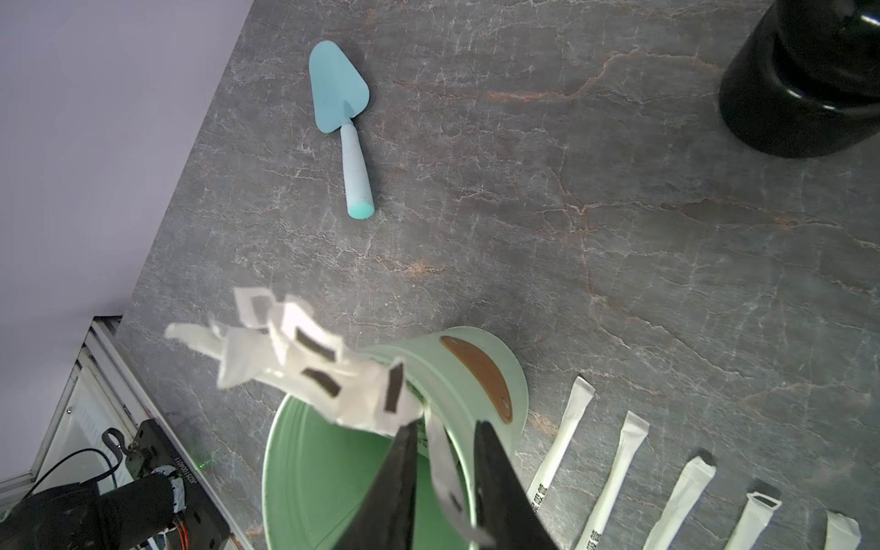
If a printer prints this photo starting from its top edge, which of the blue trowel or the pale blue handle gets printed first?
The blue trowel
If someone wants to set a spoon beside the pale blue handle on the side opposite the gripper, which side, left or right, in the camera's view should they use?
Left
